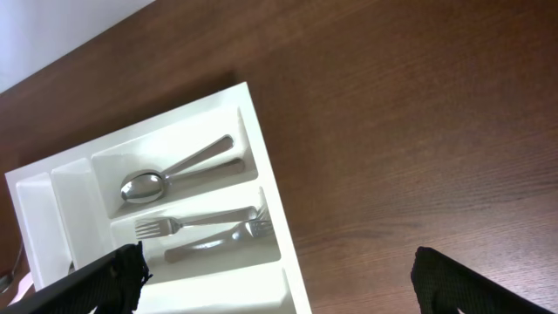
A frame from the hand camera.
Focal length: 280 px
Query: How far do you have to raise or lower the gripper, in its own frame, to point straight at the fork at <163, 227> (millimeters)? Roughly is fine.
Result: Down 202 millimeters.
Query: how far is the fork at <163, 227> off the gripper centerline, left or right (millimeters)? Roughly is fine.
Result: Left 172 millimeters.
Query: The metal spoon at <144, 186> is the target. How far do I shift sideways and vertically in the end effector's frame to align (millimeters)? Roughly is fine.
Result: Left 197 millimeters, down 142 millimeters.
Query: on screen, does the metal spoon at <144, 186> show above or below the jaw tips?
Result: Above.
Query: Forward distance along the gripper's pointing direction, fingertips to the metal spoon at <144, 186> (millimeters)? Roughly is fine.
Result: 287 millimeters.
